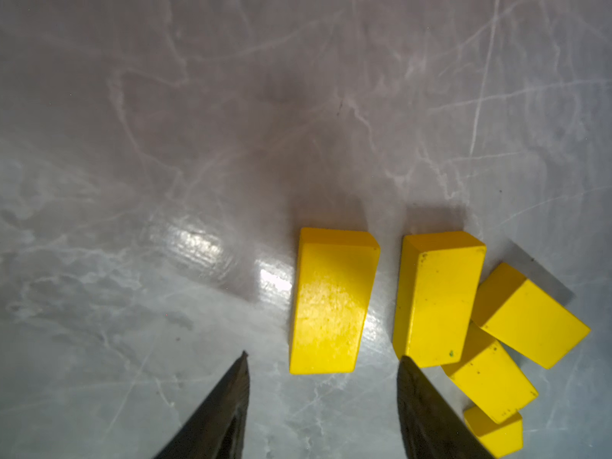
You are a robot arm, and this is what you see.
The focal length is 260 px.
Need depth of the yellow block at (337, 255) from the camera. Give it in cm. 9.4 cm
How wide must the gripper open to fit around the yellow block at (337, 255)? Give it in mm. 29 mm
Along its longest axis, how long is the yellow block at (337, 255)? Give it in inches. 2.3 in
